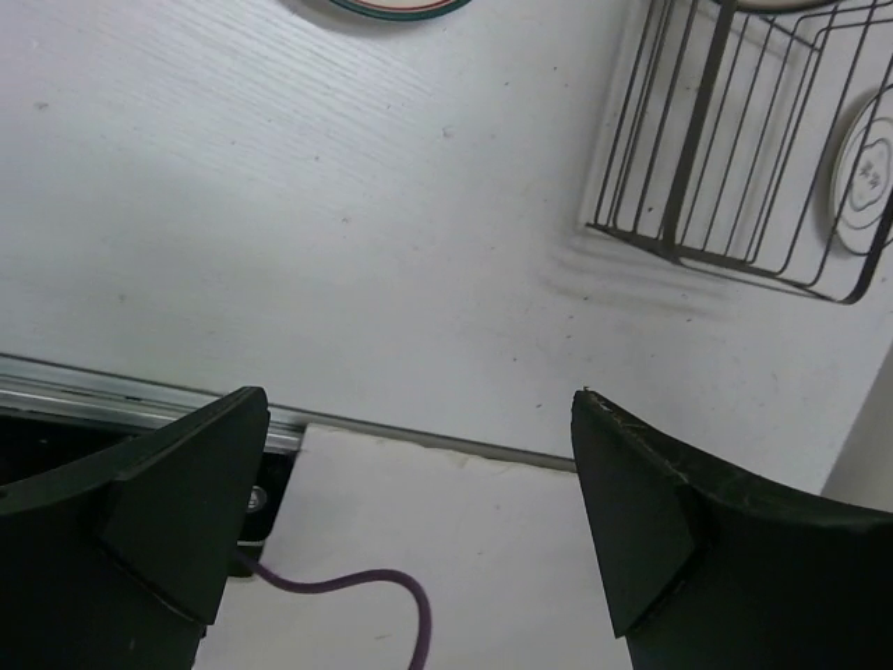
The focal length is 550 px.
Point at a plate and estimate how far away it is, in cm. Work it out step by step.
Pixel: (869, 166)
Endpoints: (861, 109), (861, 254)
Apparent span = 254 - 109 = 145 px
True span: about 16.6 cm
Distance from the camera = focal length * true span / apparent span = 550 * 16.6 / 145 = 63.0 cm
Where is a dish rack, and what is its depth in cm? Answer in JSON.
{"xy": [733, 105], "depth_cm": 48.5}
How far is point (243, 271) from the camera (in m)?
0.34
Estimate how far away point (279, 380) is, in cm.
37.3
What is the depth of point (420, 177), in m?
0.38
